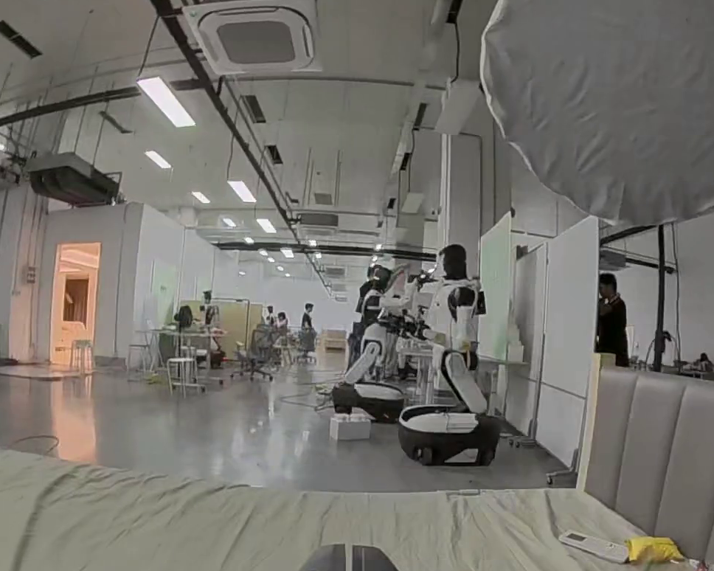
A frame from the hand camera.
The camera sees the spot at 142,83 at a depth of 3.81 metres.
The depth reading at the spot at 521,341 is 3.70 metres.
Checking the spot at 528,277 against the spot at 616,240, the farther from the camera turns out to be the spot at 616,240.
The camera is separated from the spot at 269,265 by 7.40 metres.
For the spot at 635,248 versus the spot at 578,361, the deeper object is the spot at 635,248.
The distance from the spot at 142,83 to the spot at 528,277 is 4.35 metres.
